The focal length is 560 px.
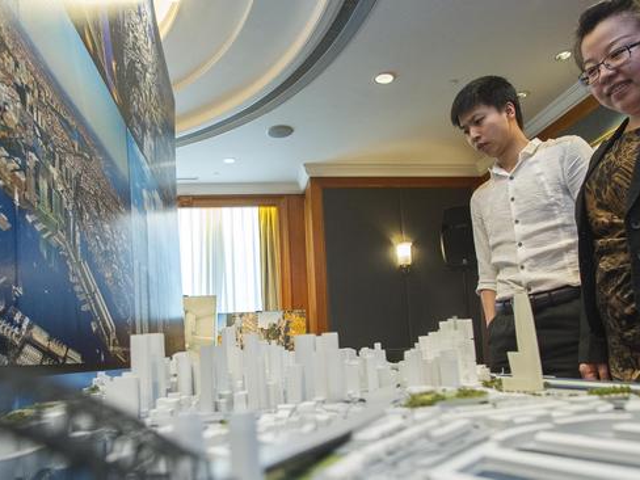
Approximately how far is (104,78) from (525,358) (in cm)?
114

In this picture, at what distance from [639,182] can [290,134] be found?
4.21 metres

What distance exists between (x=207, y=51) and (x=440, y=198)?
130 inches

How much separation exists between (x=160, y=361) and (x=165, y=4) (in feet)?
10.3

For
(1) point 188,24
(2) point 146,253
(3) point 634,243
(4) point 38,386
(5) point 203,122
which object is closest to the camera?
(4) point 38,386

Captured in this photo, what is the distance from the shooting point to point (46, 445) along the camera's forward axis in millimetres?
281

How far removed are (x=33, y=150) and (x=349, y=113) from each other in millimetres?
4034

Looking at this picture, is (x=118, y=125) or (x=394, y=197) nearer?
(x=118, y=125)

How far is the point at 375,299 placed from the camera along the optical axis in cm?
596

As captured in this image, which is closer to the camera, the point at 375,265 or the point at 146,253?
the point at 146,253

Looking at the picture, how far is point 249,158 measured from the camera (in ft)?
18.5

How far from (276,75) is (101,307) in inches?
122

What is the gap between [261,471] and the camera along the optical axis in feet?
1.32

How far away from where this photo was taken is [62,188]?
982 mm

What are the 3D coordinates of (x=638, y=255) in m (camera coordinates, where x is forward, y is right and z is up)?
(1.03, 0.57, -0.03)

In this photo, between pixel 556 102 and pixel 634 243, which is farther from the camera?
pixel 556 102

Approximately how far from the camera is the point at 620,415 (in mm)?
634

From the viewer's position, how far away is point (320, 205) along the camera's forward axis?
6.02 metres

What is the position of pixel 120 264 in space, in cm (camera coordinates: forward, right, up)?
(137, -50, -6)

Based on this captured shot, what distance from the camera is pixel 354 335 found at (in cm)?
585

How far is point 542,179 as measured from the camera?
5.27ft

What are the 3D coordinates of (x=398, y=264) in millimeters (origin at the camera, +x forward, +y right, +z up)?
(6044, 835, -261)

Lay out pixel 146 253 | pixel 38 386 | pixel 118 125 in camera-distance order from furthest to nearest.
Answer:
pixel 146 253 > pixel 118 125 > pixel 38 386
